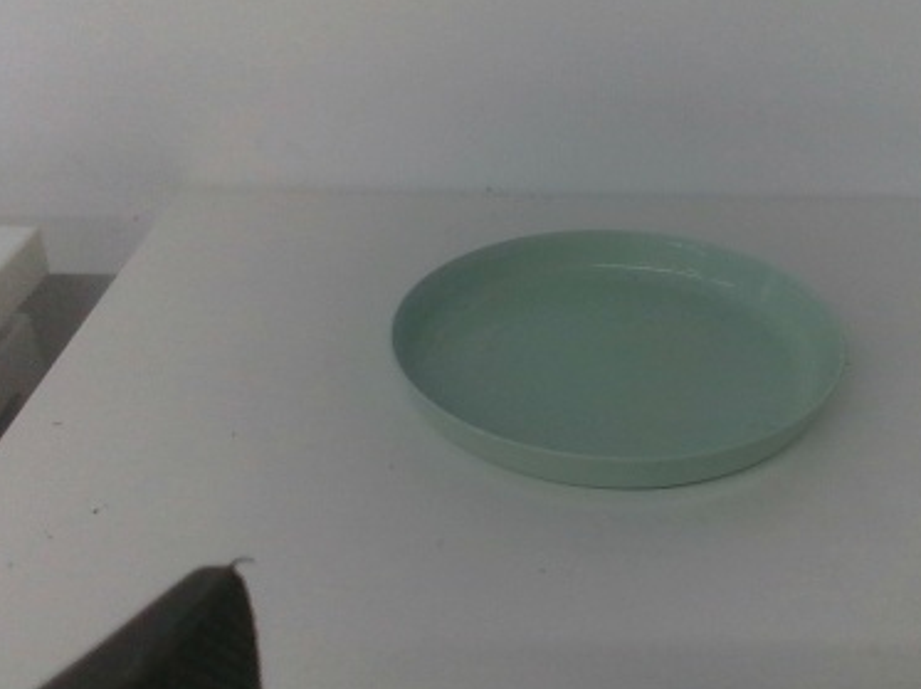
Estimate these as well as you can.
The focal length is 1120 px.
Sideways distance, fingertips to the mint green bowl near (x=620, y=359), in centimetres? 2.2 centimetres to the right, roughly.
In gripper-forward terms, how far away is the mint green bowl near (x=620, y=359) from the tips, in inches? Roughly 13.6 inches ahead of the tips.
